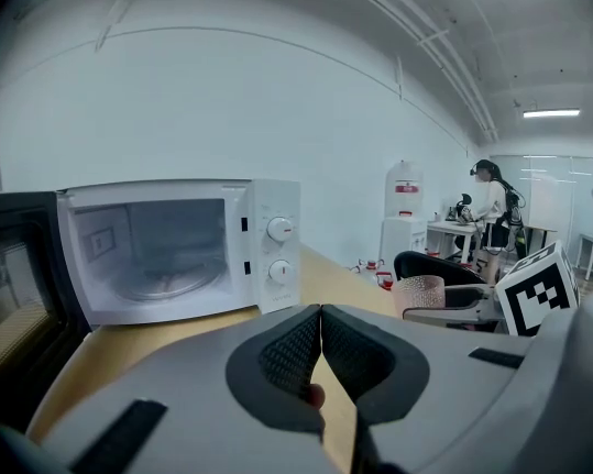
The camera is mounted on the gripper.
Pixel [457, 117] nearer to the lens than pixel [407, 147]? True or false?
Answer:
False.
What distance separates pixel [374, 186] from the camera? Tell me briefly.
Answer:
Pixel [374, 186] lies at roughly 1.249 meters from the camera.
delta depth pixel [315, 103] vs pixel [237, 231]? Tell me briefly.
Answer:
From the viewpoint, pixel [315, 103] is farther than pixel [237, 231] by approximately 0.653 meters.
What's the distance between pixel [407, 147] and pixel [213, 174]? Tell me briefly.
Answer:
The direct distance between pixel [407, 147] and pixel [213, 174] works out to 1.758 meters.
